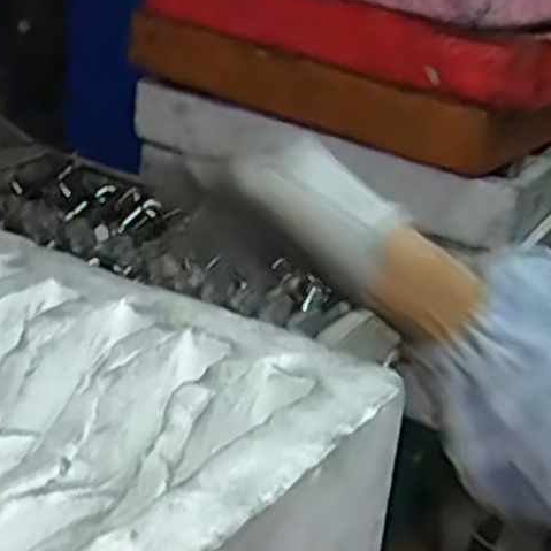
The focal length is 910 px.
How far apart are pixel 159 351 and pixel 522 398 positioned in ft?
0.657

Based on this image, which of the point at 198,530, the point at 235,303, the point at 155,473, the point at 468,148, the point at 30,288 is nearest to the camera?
the point at 198,530

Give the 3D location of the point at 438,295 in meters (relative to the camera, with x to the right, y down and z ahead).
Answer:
(0.079, 0.009, 0.444)

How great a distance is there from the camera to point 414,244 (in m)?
0.443

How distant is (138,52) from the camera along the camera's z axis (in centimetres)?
127.0

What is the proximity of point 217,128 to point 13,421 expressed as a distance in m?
0.948

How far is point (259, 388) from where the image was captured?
1.009 feet

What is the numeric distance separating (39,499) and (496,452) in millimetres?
253

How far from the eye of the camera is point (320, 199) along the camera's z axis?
0.448 m

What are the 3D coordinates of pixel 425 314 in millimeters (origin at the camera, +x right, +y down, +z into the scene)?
(74, 19, 453)

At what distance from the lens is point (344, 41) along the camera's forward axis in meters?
1.054

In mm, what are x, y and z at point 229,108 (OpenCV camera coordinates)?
(-62, -223, 1201)

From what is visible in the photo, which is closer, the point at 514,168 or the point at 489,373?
the point at 489,373

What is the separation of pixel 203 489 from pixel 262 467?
0.060 ft

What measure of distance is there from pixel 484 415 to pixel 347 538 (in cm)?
17.9

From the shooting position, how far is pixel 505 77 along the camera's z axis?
949mm

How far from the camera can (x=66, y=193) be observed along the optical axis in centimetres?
108.2

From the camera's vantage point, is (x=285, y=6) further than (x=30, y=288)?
Yes

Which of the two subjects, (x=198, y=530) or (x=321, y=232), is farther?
(x=321, y=232)

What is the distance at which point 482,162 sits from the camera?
1.062 metres

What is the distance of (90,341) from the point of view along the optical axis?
336mm

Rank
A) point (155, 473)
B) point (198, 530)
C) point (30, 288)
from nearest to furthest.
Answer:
point (198, 530), point (155, 473), point (30, 288)

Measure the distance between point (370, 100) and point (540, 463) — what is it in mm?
703
